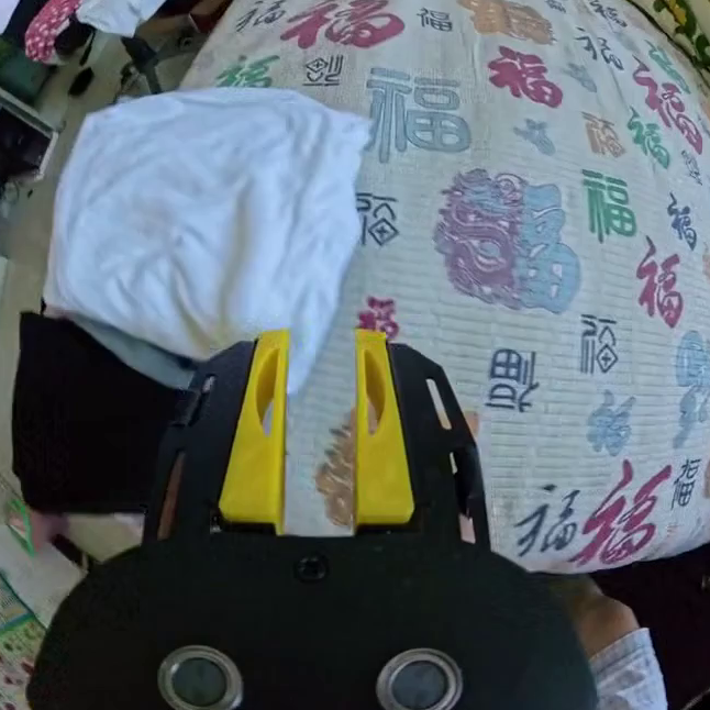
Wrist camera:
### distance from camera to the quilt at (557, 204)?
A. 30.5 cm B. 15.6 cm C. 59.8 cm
A

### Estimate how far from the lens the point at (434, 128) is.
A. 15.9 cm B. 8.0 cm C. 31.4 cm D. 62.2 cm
C

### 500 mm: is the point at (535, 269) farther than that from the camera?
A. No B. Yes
A

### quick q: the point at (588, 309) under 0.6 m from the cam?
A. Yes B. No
A

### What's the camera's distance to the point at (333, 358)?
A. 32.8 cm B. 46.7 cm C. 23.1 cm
A

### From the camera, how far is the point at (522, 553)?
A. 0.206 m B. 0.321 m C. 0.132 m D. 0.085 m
B

